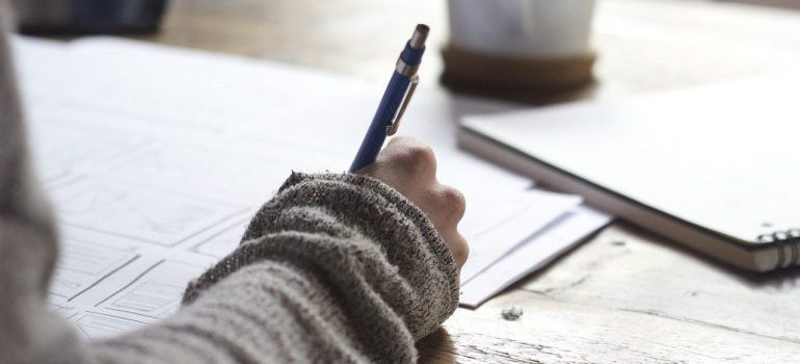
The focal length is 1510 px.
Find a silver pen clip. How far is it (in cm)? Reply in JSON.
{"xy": [403, 106], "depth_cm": 85.7}
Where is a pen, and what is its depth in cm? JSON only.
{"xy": [393, 99], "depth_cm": 85.3}
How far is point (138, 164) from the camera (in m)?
1.083
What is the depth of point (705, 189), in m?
0.979
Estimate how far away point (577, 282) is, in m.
0.888
